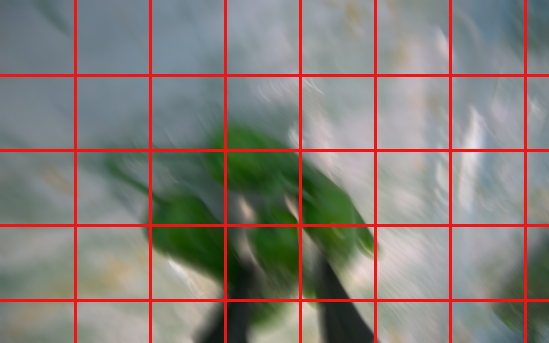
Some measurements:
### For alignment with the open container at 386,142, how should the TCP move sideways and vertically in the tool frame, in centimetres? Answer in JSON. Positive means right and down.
{"right_cm": 6.3, "down_cm": -4.5}

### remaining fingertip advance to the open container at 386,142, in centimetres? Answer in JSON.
{"estimate_cm": 4.6}

